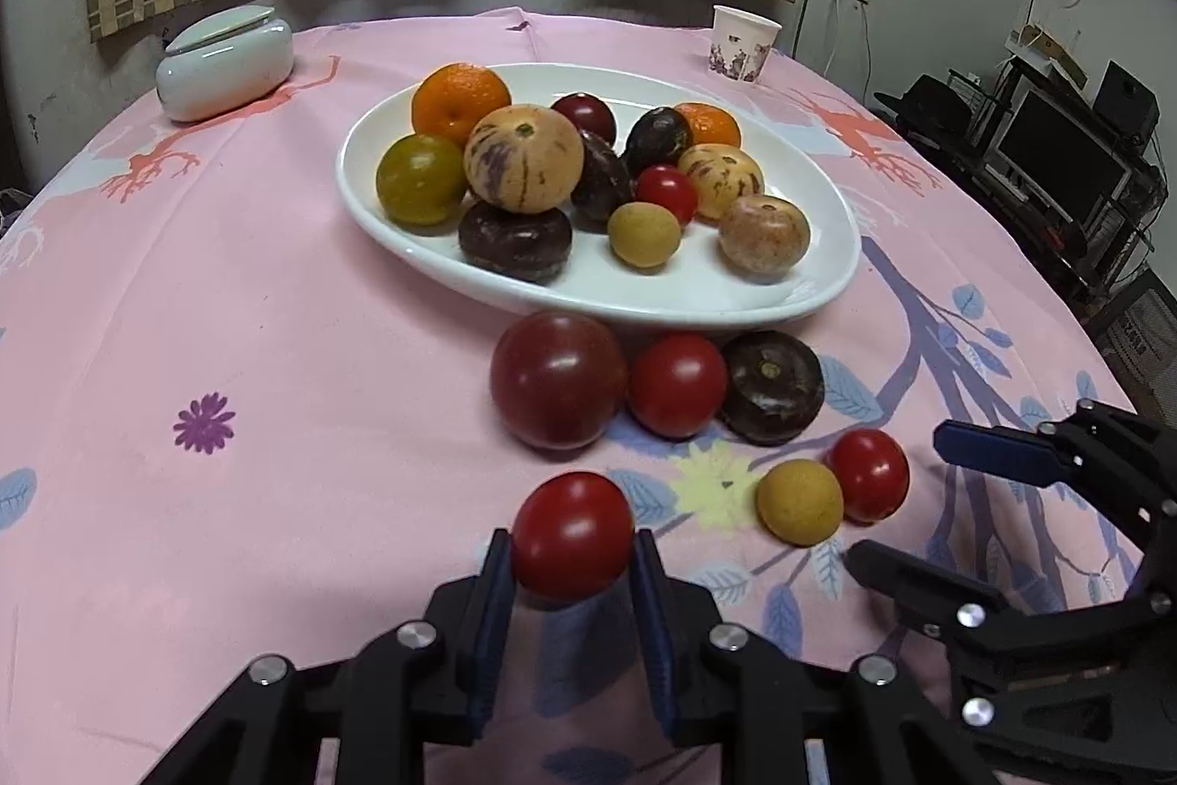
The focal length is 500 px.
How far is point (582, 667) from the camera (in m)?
0.12
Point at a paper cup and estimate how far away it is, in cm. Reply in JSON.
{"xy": [745, 52], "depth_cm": 37.8}
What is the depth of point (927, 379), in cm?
19.7
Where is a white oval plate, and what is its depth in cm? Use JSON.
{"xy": [733, 298], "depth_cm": 19.6}
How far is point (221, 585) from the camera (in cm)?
11.0
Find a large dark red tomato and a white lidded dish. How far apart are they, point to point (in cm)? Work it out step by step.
Large dark red tomato: at (556, 379), depth: about 13.0 cm
White lidded dish: at (226, 62), depth: about 25.8 cm
Offset in the image plane: about 39.7 cm
Depth offset = 25.8 - 13.0 = 12.8 cm
Straight-line distance = sqrt(offset in the image plane^2 + depth offset^2) = sqrt(39.7^2 + 12.8^2) = 41.7 cm
